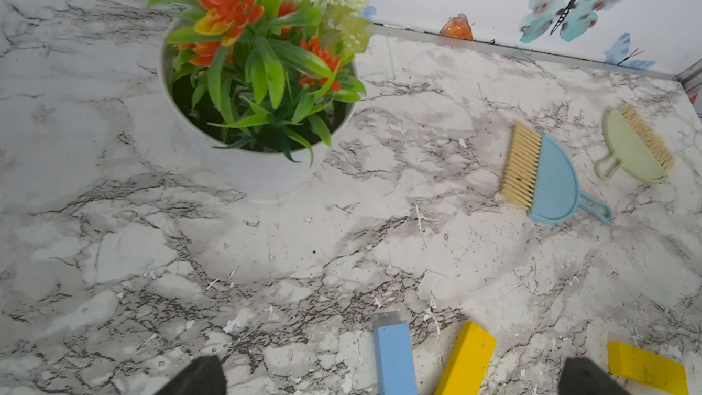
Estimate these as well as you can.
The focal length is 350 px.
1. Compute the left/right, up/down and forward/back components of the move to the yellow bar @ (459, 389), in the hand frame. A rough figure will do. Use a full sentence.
Relative to the gripper's fingertips, the yellow bar @ (459, 389) is positioned 60 mm right, 200 mm down and 126 mm forward.
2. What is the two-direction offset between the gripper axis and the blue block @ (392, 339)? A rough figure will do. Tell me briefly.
Shift 3 mm right and 164 mm down.
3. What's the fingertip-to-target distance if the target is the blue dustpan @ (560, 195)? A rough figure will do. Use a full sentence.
The gap from the gripper tips to the blue dustpan @ (560, 195) is around 407 mm.
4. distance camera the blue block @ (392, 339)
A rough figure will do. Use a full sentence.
The blue block @ (392, 339) lies at roughly 298 mm from the camera.
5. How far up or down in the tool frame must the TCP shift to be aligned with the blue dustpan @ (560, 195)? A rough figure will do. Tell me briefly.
Move the gripper 135 mm down.
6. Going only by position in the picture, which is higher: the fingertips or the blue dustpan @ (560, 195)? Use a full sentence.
In the picture, the blue dustpan @ (560, 195) appears higher than the fingertips.
